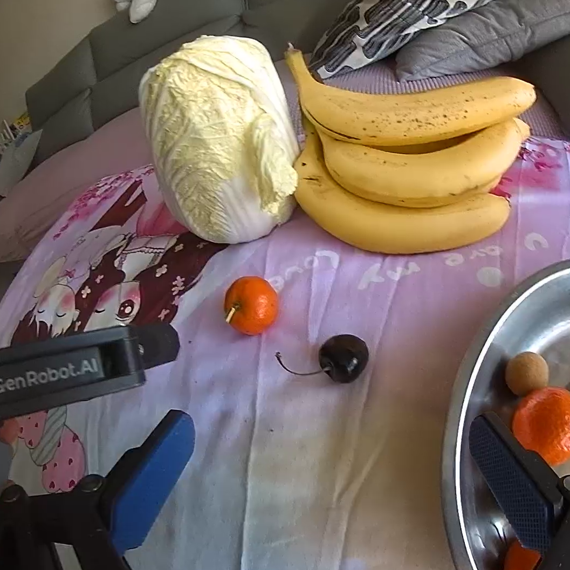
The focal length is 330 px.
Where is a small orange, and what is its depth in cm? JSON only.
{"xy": [252, 306], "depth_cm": 20.2}
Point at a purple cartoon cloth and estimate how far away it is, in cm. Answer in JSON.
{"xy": [324, 473], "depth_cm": 16.3}
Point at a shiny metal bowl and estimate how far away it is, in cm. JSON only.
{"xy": [565, 286], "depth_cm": 16.5}
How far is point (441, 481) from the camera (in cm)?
12.5
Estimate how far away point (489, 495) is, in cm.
13.4
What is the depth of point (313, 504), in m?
0.155
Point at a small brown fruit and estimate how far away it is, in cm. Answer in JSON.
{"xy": [526, 373], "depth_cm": 15.0}
